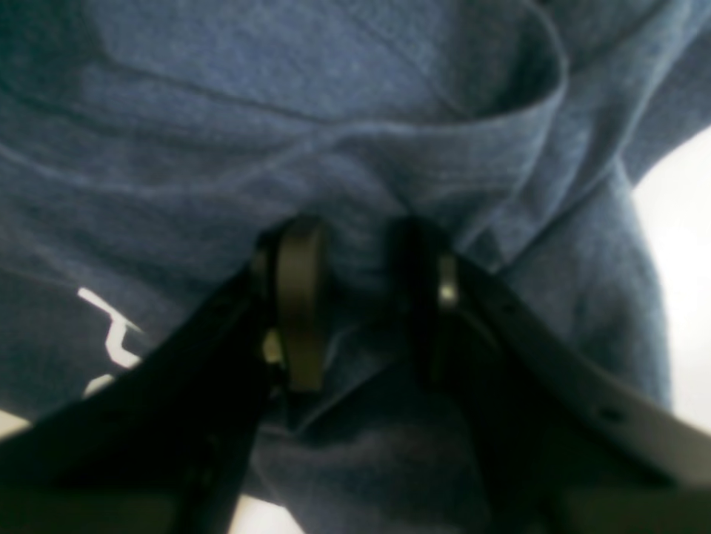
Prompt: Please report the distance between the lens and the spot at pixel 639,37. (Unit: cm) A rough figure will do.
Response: Approximately 9 centimetres.

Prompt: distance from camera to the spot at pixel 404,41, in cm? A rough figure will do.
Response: That's 10 centimetres.

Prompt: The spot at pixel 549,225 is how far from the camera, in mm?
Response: Somewhere near 107 millimetres.

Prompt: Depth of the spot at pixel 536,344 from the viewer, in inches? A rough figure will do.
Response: 3 inches, roughly.

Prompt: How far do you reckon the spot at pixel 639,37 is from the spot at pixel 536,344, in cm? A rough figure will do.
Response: It's about 8 centimetres.

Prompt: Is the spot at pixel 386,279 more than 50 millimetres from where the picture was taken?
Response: Yes

